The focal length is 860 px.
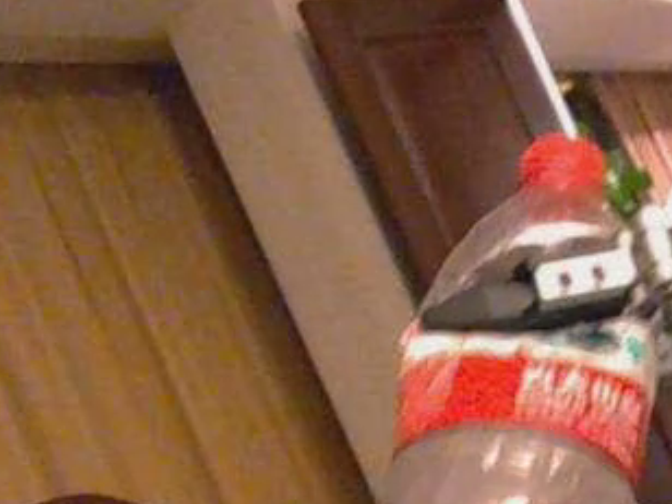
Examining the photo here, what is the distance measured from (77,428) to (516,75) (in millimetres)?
1441

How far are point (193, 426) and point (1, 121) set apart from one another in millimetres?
922

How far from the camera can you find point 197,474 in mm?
2173

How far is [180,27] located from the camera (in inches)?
93.95

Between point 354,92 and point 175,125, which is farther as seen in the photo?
point 175,125

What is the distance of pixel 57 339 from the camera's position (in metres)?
2.132

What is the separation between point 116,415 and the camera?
6.986 feet

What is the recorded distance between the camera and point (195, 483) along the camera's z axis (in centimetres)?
215.9

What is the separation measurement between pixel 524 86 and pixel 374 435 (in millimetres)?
1024

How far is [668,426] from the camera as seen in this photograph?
222.3 cm

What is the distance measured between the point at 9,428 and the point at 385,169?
1.022 metres

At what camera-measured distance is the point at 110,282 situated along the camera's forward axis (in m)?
2.303

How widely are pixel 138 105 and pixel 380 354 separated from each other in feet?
3.585

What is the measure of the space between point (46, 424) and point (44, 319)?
0.865 ft

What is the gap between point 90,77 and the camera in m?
2.576

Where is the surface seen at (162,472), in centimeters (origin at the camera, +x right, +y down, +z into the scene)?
(-42.4, 54.5, 212.7)

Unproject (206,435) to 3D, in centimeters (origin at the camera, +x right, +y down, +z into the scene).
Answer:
(-33.3, 47.7, 223.7)

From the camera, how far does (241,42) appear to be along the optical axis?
2.229 meters

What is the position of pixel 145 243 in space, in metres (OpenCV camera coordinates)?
(-0.513, -0.019, 2.421)
